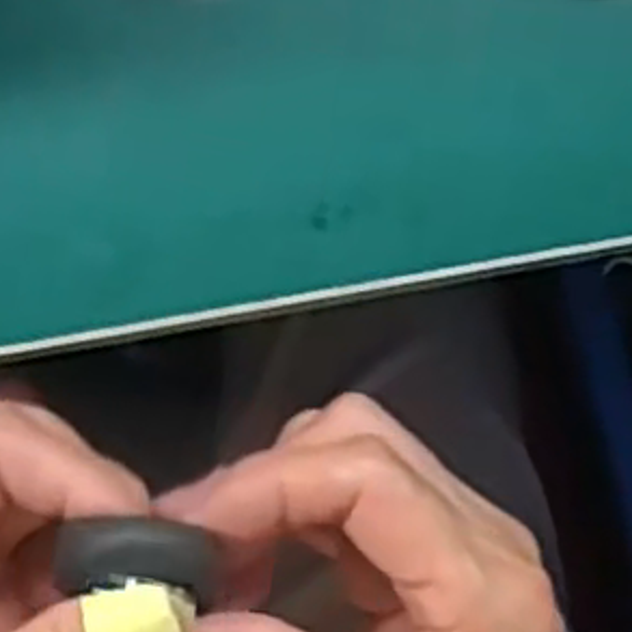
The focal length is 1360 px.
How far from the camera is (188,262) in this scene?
32.0 cm

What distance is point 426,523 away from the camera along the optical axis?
12.10 inches

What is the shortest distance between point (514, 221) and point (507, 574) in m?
0.085

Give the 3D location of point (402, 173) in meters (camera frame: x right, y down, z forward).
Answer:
(0.021, -0.034, 0.328)

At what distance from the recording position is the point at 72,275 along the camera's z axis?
1.038 feet

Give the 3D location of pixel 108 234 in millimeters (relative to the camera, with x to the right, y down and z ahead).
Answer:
(-48, -19, 319)

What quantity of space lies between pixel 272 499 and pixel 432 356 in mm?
228

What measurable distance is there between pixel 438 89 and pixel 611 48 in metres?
0.046

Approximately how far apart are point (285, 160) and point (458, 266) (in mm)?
48

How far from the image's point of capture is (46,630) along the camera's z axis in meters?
0.296

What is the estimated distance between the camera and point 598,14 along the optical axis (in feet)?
1.117

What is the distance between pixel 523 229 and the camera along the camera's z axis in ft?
1.088

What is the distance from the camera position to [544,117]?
0.335m

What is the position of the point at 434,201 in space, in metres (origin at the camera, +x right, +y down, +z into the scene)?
(0.028, -0.027, 0.328)

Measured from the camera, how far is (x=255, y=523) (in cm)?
31.3

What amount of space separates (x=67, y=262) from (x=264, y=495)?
0.070 m

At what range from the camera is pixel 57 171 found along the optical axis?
1.051 feet
